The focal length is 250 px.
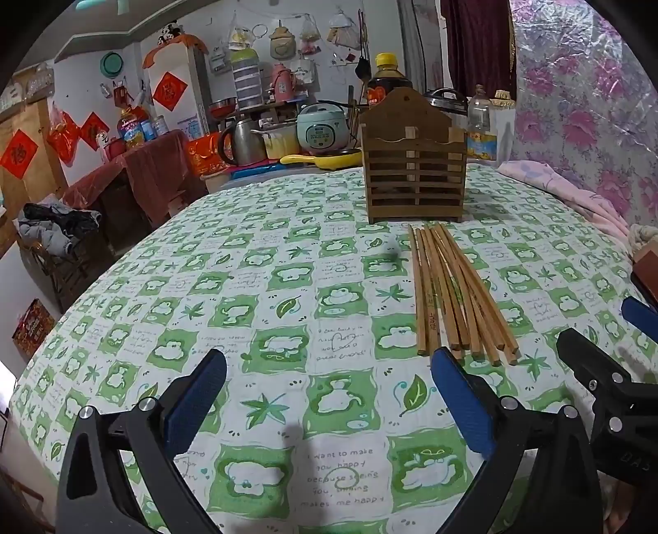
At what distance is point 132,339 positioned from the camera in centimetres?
18.9

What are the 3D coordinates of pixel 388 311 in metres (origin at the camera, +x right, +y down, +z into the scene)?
(0.047, 0.025, 0.201)

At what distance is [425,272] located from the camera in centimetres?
23.7

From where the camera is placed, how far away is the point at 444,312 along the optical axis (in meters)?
0.19

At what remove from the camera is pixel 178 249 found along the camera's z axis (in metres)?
0.35

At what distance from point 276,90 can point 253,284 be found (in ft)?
7.17

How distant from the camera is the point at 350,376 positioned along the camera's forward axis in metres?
0.15

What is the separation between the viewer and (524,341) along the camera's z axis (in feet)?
0.49

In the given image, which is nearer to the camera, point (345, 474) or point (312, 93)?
point (345, 474)

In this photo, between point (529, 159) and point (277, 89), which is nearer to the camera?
point (529, 159)

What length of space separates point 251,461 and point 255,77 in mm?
2426

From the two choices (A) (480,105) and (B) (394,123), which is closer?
(B) (394,123)

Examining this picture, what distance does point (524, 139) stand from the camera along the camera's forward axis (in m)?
0.52

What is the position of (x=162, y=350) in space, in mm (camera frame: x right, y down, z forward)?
(-145, 61, 178)

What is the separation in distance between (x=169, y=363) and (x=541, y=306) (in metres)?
0.33

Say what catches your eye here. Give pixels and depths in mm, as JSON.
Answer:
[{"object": "wooden chopsticks", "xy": [457, 296], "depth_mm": 204}, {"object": "yellow pan", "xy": [321, 159], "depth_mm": 709}, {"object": "wooden holder", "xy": [415, 173], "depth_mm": 302}]

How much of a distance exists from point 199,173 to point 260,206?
1.84m

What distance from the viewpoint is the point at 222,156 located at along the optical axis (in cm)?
97.3
